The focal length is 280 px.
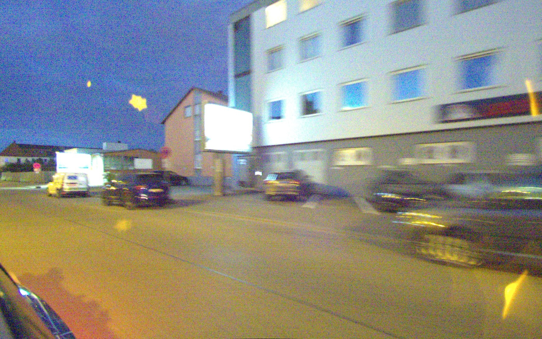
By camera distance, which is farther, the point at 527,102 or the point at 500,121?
the point at 500,121

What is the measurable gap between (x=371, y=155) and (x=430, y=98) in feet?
12.0

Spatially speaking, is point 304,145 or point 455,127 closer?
point 455,127

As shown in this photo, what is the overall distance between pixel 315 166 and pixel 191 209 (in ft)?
25.7

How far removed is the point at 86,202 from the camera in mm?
15891

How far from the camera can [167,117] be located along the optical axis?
116ft

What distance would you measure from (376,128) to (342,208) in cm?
578

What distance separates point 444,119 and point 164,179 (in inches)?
503

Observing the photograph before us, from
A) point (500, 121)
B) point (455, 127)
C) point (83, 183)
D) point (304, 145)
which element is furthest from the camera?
point (83, 183)

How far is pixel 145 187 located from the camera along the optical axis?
12358 mm

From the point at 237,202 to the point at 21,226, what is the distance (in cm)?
779

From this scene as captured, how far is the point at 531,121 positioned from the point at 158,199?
1541 centimetres

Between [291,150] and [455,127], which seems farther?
[291,150]

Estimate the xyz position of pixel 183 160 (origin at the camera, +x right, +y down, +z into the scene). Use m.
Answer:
(-9.71, -0.96, 32.96)

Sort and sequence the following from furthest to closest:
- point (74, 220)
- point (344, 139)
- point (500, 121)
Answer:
point (344, 139) → point (500, 121) → point (74, 220)

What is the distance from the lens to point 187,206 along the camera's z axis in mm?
12976

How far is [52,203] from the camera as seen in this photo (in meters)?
14.8

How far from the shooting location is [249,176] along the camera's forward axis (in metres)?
20.6

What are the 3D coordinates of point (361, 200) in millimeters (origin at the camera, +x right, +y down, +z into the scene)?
(4193, 1403, 12503)

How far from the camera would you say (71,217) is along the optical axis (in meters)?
9.94

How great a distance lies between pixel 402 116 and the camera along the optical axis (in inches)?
528

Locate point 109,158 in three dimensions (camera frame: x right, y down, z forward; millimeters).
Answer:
(-25466, -1645, 45522)

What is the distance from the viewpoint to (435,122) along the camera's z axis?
1253cm
